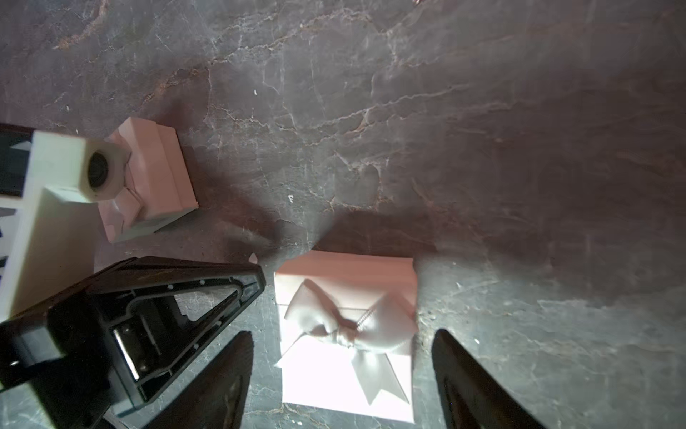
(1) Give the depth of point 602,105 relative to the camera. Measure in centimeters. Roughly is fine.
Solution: 11 cm
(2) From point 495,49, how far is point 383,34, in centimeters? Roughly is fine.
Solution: 6 cm
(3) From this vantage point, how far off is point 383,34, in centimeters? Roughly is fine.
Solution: 15 cm
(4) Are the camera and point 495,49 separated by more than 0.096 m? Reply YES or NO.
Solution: YES
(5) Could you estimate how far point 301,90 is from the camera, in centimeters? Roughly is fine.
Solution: 17 cm
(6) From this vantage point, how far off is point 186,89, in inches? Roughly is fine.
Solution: 8 in
